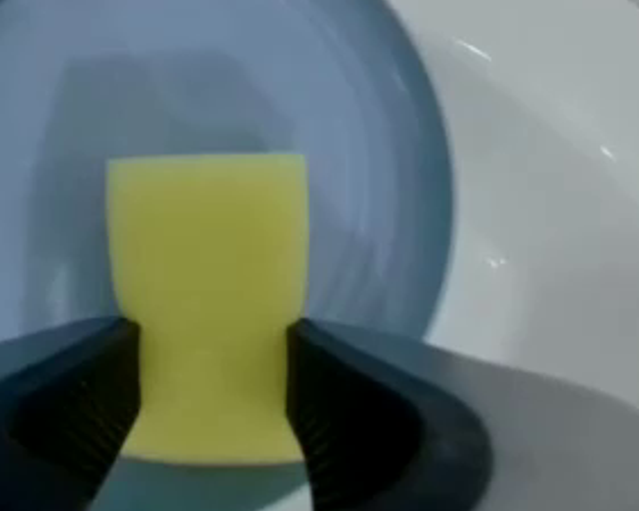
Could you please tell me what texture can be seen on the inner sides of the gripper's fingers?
The inner sides of the fingers have a row of fine ridges.
Work out how far the surface at <467, 55> is from the camera's viewpoint. Use centimeters.
Approximately 14.2 centimetres.
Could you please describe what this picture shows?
A dark gripper is holding a yellow sponge-like block over a blue-grey round dish, with a glossy white surface beside it.
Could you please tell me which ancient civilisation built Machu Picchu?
Machu Picchu was built by the Inca civilisation.
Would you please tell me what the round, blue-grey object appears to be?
A plate or shallow dish.
